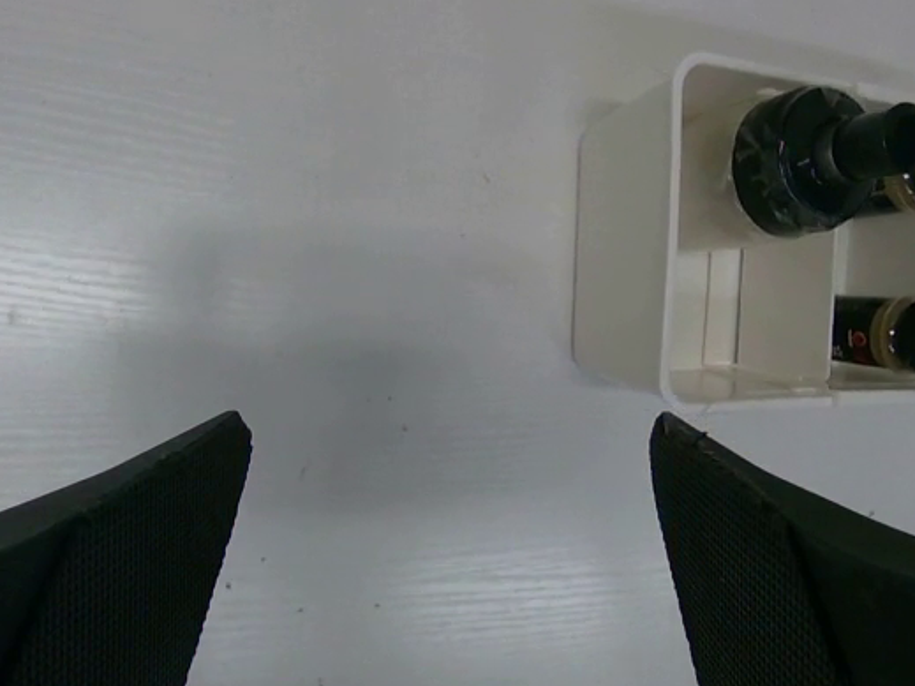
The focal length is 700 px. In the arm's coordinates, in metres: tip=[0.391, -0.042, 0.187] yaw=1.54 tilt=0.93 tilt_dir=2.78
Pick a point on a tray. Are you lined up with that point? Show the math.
Tray: pixel (626, 251)
Spot straight below the gripper: (305, 375)
Error right in the picture: about 0.129 m
Error up in the picture: about 0.056 m
Picture right, in the arm's axes = (cos(yaw), sin(yaw)) = (cos(1.54), sin(1.54)) = (0.031, 1.000)
Picture up, in the arm's axes = (-sin(yaw), cos(yaw)) = (-1.000, 0.031)
Move = error right * picture right + error up * picture up = 0.129 * (0.031, 1.000) + 0.056 * (-1.000, 0.031) = (-0.052, 0.131) m
New position = tip + move = (0.391, -0.042) + (-0.052, 0.131) = (0.339, 0.089) m
Distance to move = sqrt((-0.052)^2 + 0.131^2) = 0.141 m
Lined up (within 0.02 m)? 0.141 >= 0.02, so no
